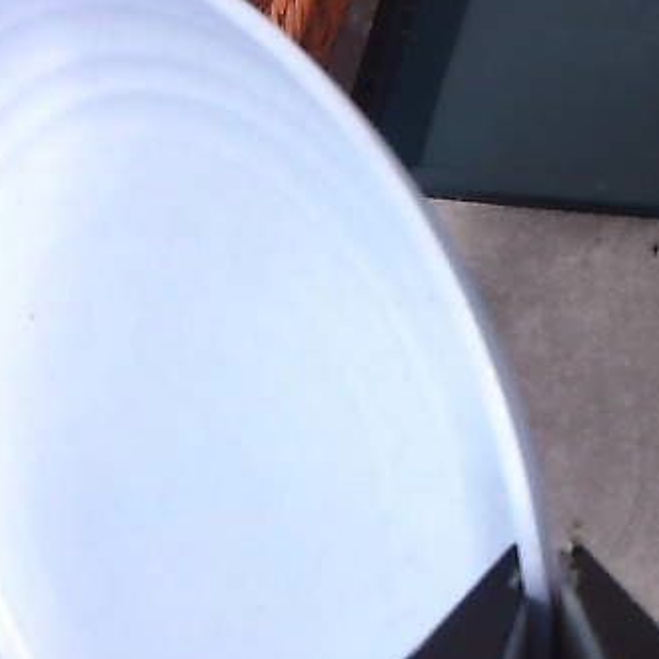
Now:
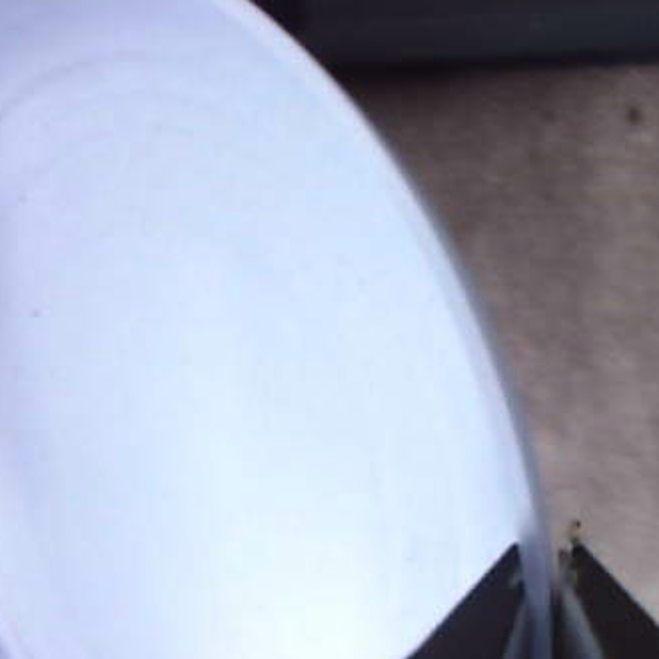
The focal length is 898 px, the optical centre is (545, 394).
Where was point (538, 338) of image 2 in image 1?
[568, 381]
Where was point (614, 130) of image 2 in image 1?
[641, 255]
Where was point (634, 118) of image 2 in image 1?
[655, 250]
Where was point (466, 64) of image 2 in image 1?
[548, 204]
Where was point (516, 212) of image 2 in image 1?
[566, 298]
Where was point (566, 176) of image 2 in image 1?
[605, 279]
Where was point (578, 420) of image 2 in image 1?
[588, 439]
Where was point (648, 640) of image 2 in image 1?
on the gripper
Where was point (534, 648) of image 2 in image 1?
on the gripper
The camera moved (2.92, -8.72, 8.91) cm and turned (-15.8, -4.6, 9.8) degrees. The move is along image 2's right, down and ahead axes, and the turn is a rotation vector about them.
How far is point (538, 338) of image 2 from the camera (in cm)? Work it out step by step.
In image 1: (568, 381)
Lens distortion: small
Without the rotation = (568, 381) rotated by (15.8, 4.6, -9.8) degrees = (619, 116)
Parallax in y = 116 - 338 = -222 px
Pixels from centre = 116 - 394 = -278 px
Depth = (focal length * move down - pixels from centre * move ahead) / parallax = (898 * (-8.72) - (-278) * 8.91) / (-222) = (-7830.56 - (-2476.98)) / (-222) = -5353.58 / (-222) = 24.1 cm
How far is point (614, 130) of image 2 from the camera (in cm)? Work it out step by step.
In image 1: (641, 255)
Lens distortion: small
Without the rotation = (641, 255) rotated by (15.8, 4.6, -9.8) degrees = (676, -42)
Parallax in y = -42 - 130 = -172 px
Pixels from centre = -42 - 394 = -436 px
Depth = (focal length * move down - pixels from centre * move ahead) / parallax = (898 * (-8.72) - (-436) * 8.91) / (-172) = (-7830.56 - (-3884.76)) / (-172) = -3945.8 / (-172) = 22.9 cm
